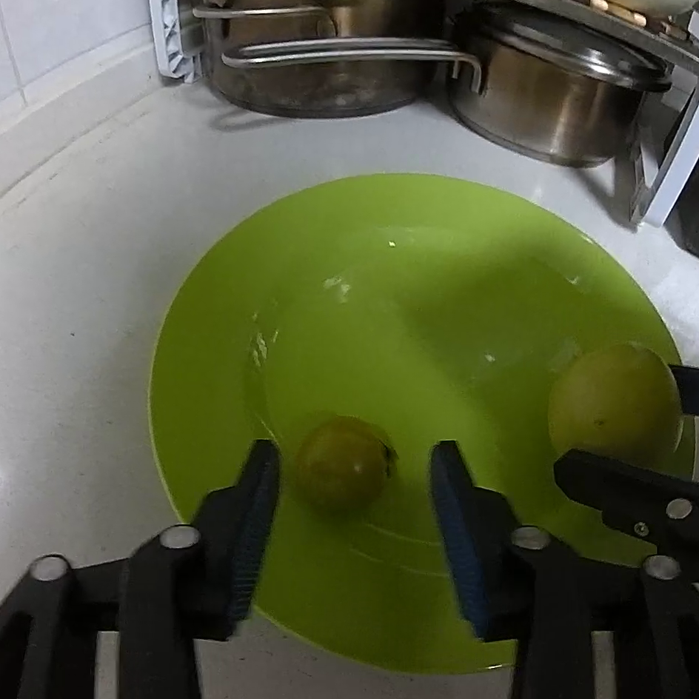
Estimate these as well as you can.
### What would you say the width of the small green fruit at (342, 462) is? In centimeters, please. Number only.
3

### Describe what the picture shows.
Black grippers reach over a large green plate with round, fruit-like objects on or above it, and metal pots stand behind it on a white counter.

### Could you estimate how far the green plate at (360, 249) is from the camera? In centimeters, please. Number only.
21

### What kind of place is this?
It looks like a kitchen, with a white speckled countertop.

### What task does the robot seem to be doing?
Picking up or placing round fruit

